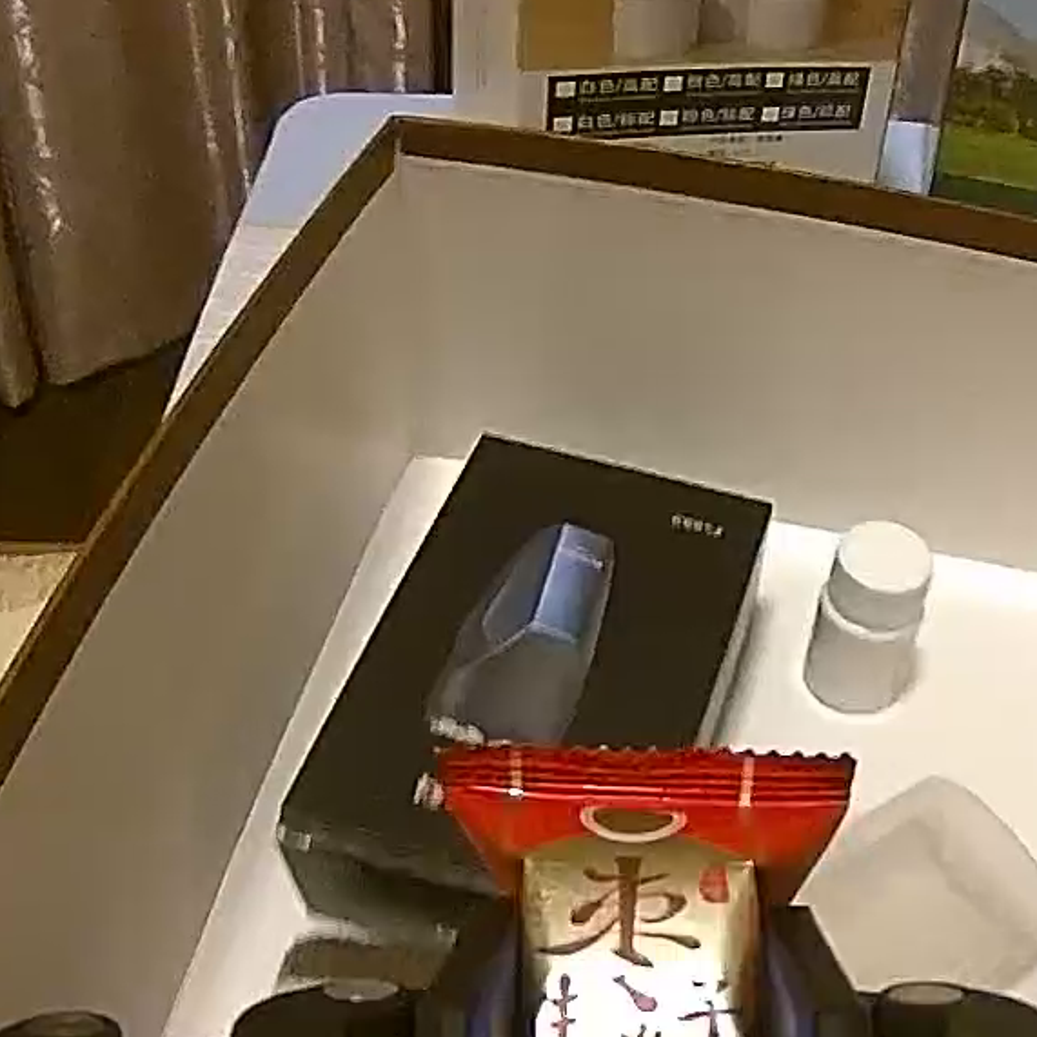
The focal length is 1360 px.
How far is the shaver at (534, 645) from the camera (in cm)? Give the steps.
True size ≈ 3.0 cm
Endpoints: (469, 618), (590, 668)
Apparent size = √((590 - 469)² + (668 - 618)²) = 131 px
Distance from the camera = focal length · true size / apparent size = 1360 · 3.0 / 131 = 31.1 cm
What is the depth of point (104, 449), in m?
1.445
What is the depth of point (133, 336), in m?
1.522
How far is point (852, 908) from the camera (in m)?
0.302
